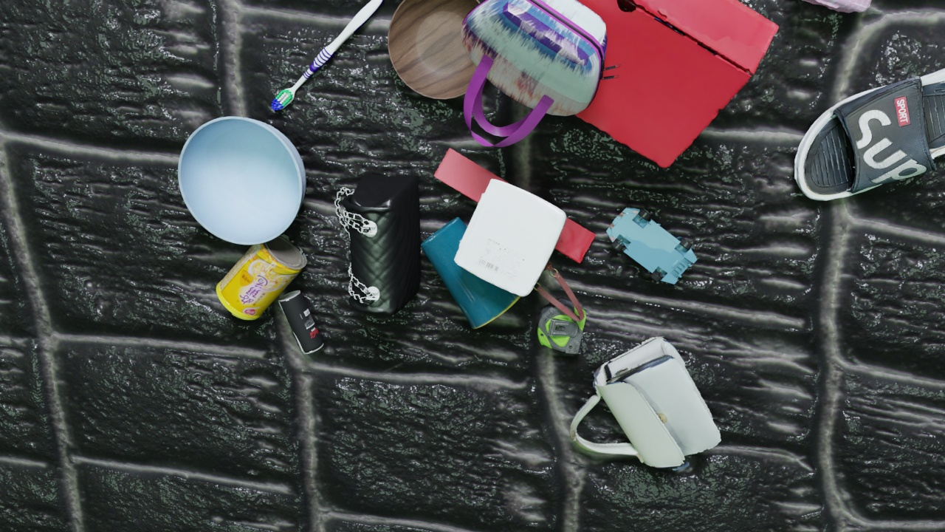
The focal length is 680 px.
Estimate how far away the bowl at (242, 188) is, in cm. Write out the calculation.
Edge pixels: (177, 180), (306, 180)
Physical size: about 15.4 cm
Size in the image = 306 - 177 = 129 px
Depth = focal length * physical size / size in the image = 680 * 15.4 / 129 = 81.2 cm
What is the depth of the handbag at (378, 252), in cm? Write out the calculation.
Edge pixels: (376, 173), (380, 312)
Physical size: about 16.4 cm
Size in the image = sqrt((380 - 376)^2 + (312 - 173)^2) = 139 px
Depth = focal length * physical size / size in the image = 680 * 16.4 / 139 = 80.2 cm
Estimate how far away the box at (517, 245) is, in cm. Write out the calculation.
Edge pixels: (530, 192), (490, 283)
Physical size: about 11.4 cm
Size in the image = sqrt((530 - 490)^2 + (283 - 192)^2) = 99 px
Depth = focal length * physical size / size in the image = 680 * 11.4 / 99 = 78.3 cm
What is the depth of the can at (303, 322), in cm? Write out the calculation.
Edge pixels: (288, 292), (317, 350)
Physical size: about 8.6 cm
Size in the image = sqrt((317 - 288)^2 + (350 - 292)^2) = 65 px
Depth = focal length * physical size / size in the image = 680 * 8.6 / 65 = 90.0 cm
